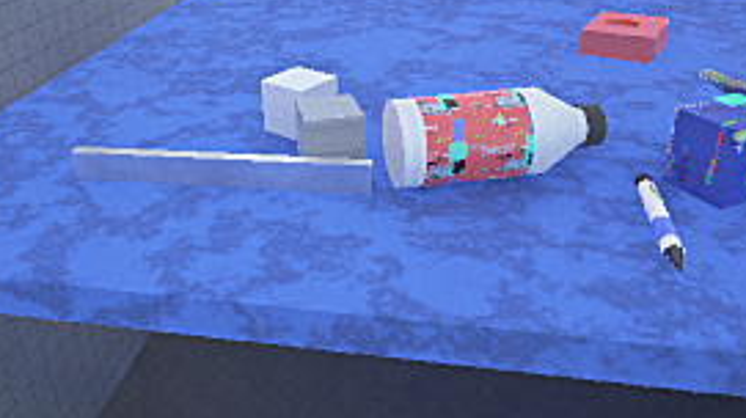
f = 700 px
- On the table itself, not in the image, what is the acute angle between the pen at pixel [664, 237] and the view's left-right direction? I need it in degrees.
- 82°
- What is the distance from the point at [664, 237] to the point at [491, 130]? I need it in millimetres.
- 120 mm
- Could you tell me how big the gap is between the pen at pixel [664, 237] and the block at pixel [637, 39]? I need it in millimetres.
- 280 mm
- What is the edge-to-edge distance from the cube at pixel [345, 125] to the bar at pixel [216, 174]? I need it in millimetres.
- 13 mm
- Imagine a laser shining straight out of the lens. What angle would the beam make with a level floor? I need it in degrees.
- 30°
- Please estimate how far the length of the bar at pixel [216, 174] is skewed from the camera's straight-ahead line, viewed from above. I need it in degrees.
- 84°
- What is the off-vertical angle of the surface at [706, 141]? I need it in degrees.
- 0°
